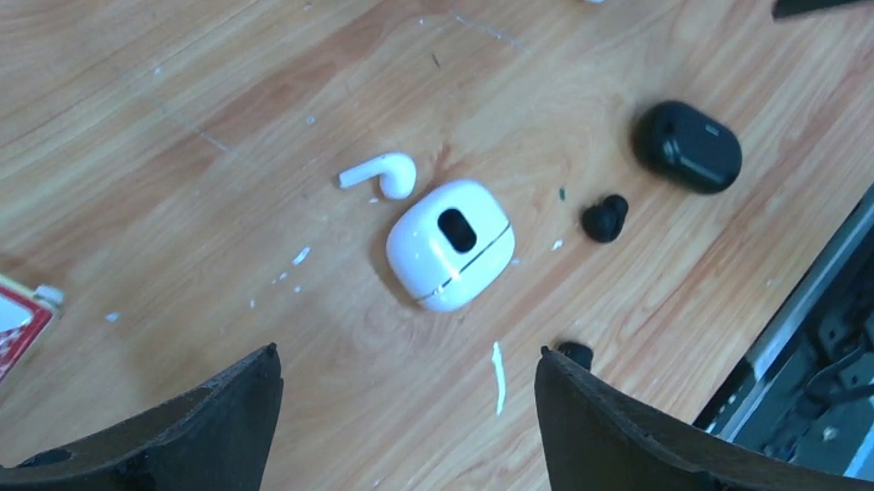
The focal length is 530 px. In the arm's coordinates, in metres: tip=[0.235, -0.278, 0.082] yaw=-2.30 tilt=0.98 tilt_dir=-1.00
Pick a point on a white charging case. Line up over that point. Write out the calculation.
White charging case: pixel (451, 237)
Spot straight below the gripper: (340, 344)
Gap right in the picture ≈ 0.036 m
Gap up in the picture ≈ 0.043 m
Picture right, in the arm's axes = (cos(yaw), sin(yaw)) = (cos(-2.30), sin(-2.30)) = (-0.666, -0.746)
Picture up, in the arm's axes = (-sin(yaw), cos(yaw)) = (0.746, -0.666)
Move = gap right × picture right + gap up × picture up = 0.036 × (-0.666, -0.746) + 0.043 × (0.746, -0.666) = (0.008, -0.055) m
Goal = tip + move = (0.235, -0.278) + (0.008, -0.055) = (0.243, -0.333) m
Distance to move = √(0.008² + (-0.055)²) = 0.056 m
Lined up before the move (within 0.02 m)? 0.056 ≥ 0.02, so no
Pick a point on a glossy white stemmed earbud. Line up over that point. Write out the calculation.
Glossy white stemmed earbud: pixel (390, 166)
Spot straight below the gripper: (340, 344)
Gap right in the picture ≈ 0.014 m
Gap up in the picture ≈ 0.071 m
Picture right, in the arm's axes = (cos(yaw), sin(yaw)) = (cos(-2.30), sin(-2.30)) = (-0.666, -0.746)
Picture up, in the arm's axes = (-sin(yaw), cos(yaw)) = (0.746, -0.666)
Move = gap right × picture right + gap up × picture up = 0.014 × (-0.666, -0.746) + 0.071 × (0.746, -0.666) = (0.044, -0.058) m
Goal = tip + move = (0.235, -0.278) + (0.044, -0.058) = (0.279, -0.336) m
Distance to move = √(0.044² + (-0.058)²) = 0.073 m
Lined up before the move (within 0.02 m)? 0.073 ≥ 0.02, so no
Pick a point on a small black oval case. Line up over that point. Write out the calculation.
Small black oval case: pixel (686, 145)
Spot straight below the gripper: (340, 344)
Gap right in the picture ≈ 0.169 m
Gap up in the picture ≈ 0.100 m
Picture right, in the arm's axes = (cos(yaw), sin(yaw)) = (cos(-2.30), sin(-2.30)) = (-0.666, -0.746)
Picture up, in the arm's axes = (-sin(yaw), cos(yaw)) = (0.746, -0.666)
Move = gap right × picture right + gap up × picture up = 0.169 × (-0.666, -0.746) + 0.100 × (0.746, -0.666) = (-0.038, -0.193) m
Goal = tip + move = (0.235, -0.278) + (-0.038, -0.193) = (0.197, -0.471) m
Distance to move = √((-0.038)² + (-0.193)²) = 0.197 m
Lined up before the move (within 0.02 m)? 0.197 ≥ 0.02, so no
